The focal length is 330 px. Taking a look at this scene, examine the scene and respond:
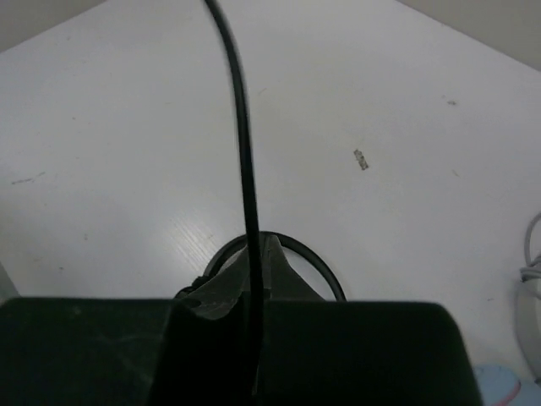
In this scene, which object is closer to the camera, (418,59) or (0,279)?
(0,279)

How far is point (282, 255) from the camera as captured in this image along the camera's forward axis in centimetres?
11.5

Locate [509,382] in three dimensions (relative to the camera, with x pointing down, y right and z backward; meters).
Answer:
(0.130, 0.165, -0.234)

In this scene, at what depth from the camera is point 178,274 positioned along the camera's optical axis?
349 millimetres

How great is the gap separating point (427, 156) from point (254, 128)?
0.734 feet

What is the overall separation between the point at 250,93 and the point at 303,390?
0.475 meters

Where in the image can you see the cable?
[242, 126]

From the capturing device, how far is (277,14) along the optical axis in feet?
1.829

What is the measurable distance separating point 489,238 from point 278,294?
1.187 feet

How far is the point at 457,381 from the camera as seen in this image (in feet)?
0.095

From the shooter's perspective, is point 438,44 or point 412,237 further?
point 438,44

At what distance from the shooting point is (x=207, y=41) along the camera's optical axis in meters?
0.528

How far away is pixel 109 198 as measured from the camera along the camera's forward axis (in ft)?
1.296

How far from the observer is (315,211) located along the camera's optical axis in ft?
1.247

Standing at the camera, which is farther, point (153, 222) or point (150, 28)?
point (150, 28)

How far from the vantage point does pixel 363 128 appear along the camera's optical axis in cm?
43.6

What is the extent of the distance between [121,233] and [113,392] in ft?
1.249

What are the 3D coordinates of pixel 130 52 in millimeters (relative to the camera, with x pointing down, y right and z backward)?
(-235, -233, -520)
